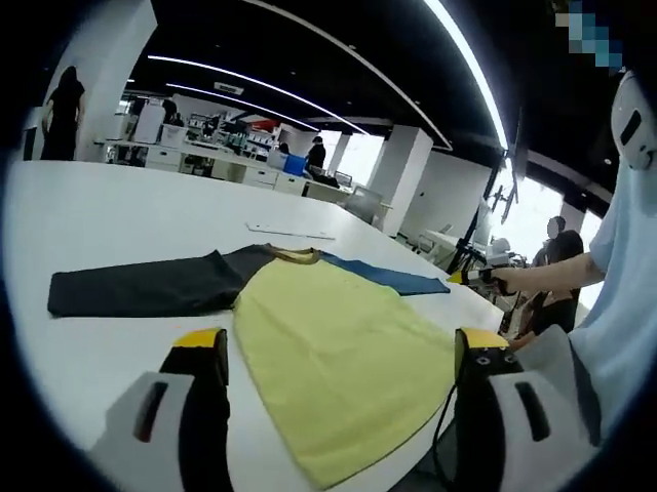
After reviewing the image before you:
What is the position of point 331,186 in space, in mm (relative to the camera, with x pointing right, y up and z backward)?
(-111, 771, -3000)

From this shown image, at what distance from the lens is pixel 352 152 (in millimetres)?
5844

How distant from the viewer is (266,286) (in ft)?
1.081

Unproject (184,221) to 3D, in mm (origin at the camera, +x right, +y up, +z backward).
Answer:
(-362, 43, -411)

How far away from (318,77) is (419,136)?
7.934 ft

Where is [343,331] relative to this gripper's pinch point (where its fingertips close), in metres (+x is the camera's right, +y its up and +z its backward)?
(0.009, -0.083, -0.174)

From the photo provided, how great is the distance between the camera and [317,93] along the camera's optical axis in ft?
13.462

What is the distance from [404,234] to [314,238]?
4923 millimetres

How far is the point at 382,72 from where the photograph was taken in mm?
2439

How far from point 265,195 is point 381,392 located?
0.923 meters

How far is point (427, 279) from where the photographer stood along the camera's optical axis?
0.663 m

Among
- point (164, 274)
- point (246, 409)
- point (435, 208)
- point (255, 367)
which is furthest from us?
point (435, 208)

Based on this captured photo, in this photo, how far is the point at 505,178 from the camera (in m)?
3.602

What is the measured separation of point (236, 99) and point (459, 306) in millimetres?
6944

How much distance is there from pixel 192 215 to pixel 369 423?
1.850 feet

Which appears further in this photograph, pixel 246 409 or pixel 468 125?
pixel 468 125

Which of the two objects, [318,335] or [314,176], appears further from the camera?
[314,176]

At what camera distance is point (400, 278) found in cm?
58.7

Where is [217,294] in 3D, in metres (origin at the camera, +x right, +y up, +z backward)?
(-0.161, -0.072, -0.247)

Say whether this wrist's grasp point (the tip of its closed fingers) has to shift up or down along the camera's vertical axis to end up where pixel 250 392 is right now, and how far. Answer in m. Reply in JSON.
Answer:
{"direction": "down", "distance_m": 0.095}

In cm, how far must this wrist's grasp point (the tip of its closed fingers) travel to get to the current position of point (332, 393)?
13.1

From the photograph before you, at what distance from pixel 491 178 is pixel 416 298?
890mm

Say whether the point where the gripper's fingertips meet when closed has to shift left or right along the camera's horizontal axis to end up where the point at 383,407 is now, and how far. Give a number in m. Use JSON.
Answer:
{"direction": "right", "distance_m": 0.052}

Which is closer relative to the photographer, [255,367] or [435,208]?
[255,367]

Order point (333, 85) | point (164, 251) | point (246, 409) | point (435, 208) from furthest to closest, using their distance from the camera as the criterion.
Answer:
point (435, 208), point (333, 85), point (164, 251), point (246, 409)

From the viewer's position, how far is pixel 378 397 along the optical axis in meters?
0.199

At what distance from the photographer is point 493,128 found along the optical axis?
2696 millimetres
